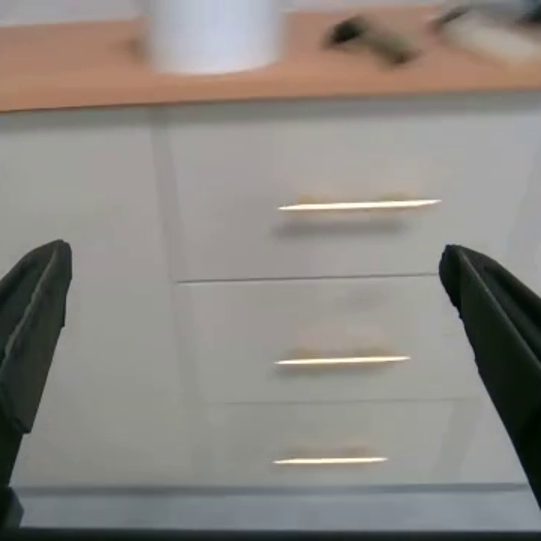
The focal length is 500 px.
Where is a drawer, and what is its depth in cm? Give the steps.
Location: (266, 157)
Edge pixels: (178, 193), (528, 183)
Size in pixels = sqrt((528 - 178)**2 + (193 - 183)**2) = 350 px
Physical size ~ 38.3 cm
Depth = focal length * physical size / size in pixels = 500 * 38.3 / 350 = 54.7 cm
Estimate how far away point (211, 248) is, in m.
0.58
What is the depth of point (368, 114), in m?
0.49
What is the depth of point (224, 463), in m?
0.84
